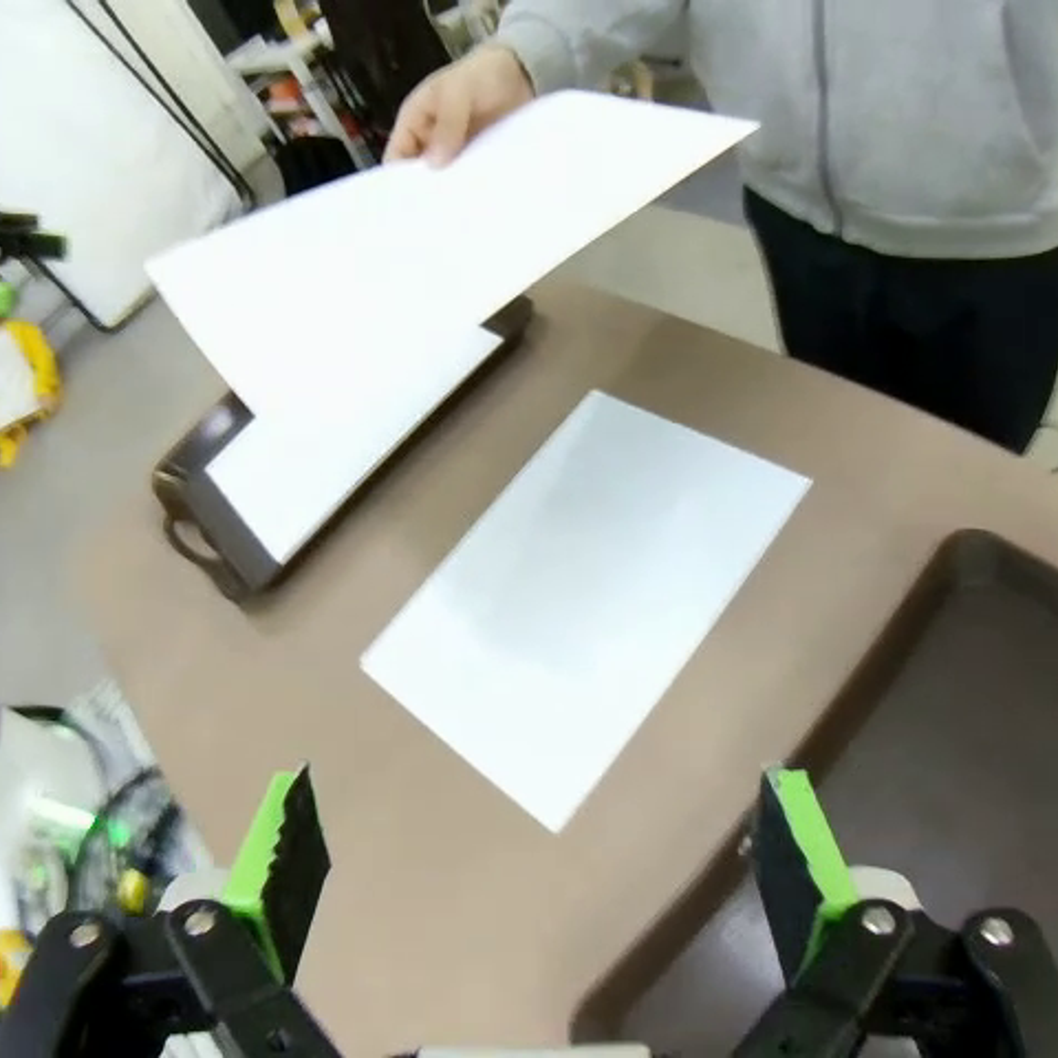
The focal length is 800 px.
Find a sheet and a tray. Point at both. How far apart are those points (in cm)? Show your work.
Sheet: at (558, 622), depth ≈ 55.7 cm
Tray: at (1008, 754), depth ≈ 38.8 cm
Difference in the image plane ≈ 26.1 cm
Depth difference = 55.7 - 38.8 = 16.9 cm
Straight-line distance = sqrt(difference in the image plane^2 + depth difference^2) = sqrt(26.1^2 + 16.9^2) = 31.1 cm
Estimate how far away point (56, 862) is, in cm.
73.7
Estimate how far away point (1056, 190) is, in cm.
46.7
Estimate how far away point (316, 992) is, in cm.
46.9
